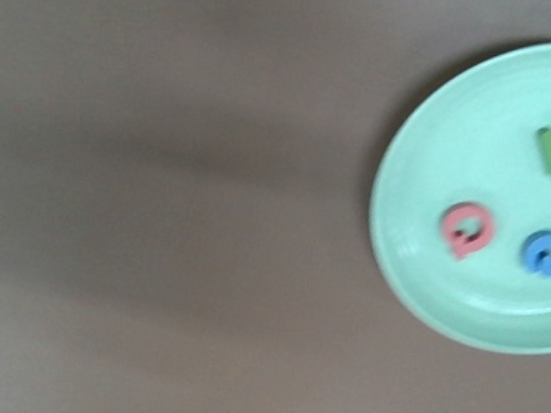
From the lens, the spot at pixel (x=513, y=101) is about 0.327 m away.
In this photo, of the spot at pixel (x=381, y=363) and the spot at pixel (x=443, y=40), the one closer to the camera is the spot at pixel (x=443, y=40).
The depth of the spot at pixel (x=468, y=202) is 0.355 m.
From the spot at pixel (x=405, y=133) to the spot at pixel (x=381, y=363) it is 0.183 m.
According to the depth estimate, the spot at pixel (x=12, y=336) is 0.465 m from the camera.
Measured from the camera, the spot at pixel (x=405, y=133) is 0.326 m away.
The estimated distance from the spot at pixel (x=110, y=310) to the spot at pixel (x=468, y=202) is 0.273 m.
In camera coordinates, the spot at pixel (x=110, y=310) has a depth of 0.438 m.
